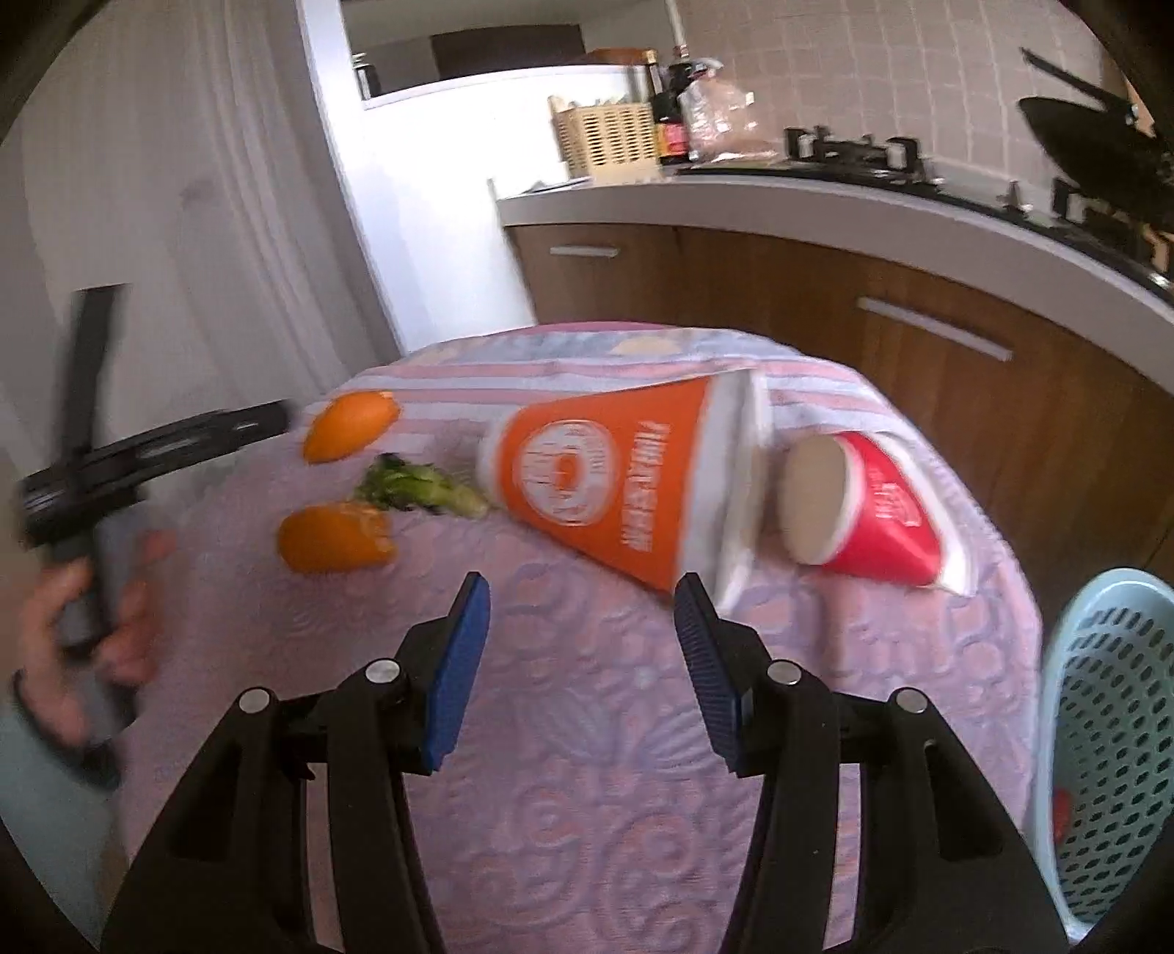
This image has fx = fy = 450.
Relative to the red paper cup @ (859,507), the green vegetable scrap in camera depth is farther.
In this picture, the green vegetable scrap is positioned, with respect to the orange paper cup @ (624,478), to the left.
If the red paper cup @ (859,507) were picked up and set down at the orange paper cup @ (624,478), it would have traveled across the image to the left.
